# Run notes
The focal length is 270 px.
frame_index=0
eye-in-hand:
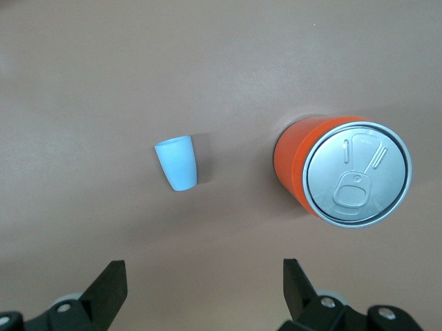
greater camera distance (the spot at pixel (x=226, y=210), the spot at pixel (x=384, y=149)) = the spot at pixel (x=226, y=210)
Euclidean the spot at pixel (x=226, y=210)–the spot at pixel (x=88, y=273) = 384 millimetres
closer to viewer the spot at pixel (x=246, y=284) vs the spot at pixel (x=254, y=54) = the spot at pixel (x=254, y=54)
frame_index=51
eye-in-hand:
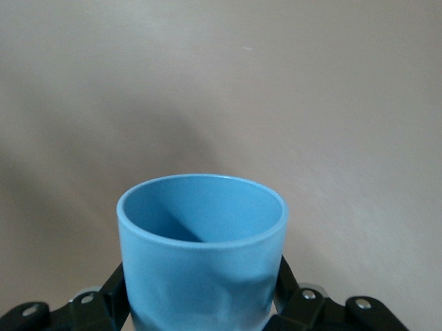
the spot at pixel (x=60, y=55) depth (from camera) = 322 millimetres
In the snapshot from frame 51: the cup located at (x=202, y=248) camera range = 94 millimetres
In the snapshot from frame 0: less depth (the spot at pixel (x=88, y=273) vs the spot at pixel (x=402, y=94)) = the spot at pixel (x=402, y=94)
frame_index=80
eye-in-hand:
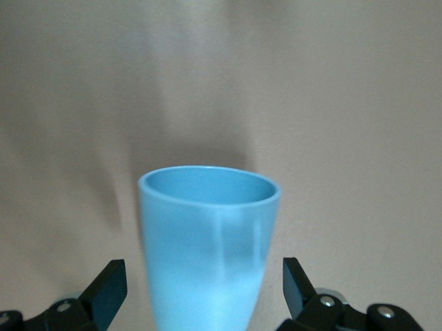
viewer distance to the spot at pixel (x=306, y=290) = 114 millimetres
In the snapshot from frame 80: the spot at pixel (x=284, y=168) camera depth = 201 millimetres
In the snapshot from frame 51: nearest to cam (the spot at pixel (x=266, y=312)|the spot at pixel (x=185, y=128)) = the spot at pixel (x=266, y=312)
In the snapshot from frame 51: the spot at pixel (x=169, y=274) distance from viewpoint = 98 millimetres
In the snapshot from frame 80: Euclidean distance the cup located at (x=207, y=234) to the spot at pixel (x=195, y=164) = 69 millimetres
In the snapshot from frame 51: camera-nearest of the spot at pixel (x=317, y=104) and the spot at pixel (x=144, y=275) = the spot at pixel (x=144, y=275)
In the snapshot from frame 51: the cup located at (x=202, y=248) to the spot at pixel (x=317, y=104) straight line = 239 millimetres
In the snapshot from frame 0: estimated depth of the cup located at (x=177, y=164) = 549 millimetres
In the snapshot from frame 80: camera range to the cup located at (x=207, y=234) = 135 millimetres
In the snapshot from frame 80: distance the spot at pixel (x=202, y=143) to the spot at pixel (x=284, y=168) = 64 millimetres
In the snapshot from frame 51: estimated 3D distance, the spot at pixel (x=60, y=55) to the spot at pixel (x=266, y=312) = 358 millimetres
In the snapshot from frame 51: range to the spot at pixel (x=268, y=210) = 139 millimetres
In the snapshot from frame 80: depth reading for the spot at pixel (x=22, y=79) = 173 millimetres
